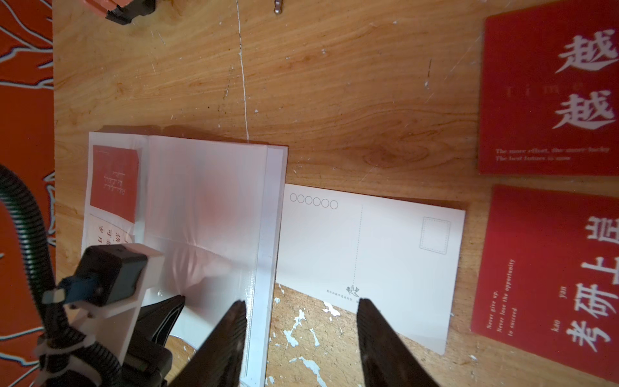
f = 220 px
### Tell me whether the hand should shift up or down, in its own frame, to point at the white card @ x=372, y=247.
Down

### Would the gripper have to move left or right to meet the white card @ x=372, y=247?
Right

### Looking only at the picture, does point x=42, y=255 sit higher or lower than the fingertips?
Higher

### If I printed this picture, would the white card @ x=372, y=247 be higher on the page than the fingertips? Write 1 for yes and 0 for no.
1

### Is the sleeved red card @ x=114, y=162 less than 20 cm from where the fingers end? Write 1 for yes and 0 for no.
0

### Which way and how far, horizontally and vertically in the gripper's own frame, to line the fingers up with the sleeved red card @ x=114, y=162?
28.5 cm left, 2.3 cm down

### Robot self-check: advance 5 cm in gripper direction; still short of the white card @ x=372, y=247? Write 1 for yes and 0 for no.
1

